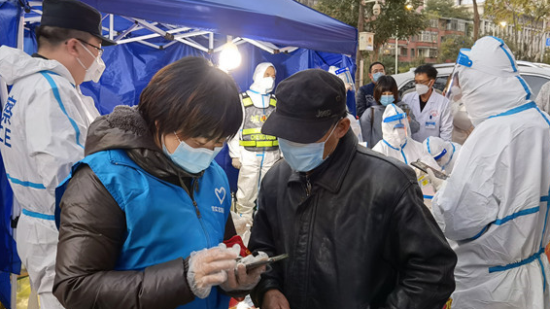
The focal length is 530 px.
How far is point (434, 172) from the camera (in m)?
2.111
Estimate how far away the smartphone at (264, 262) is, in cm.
115.0
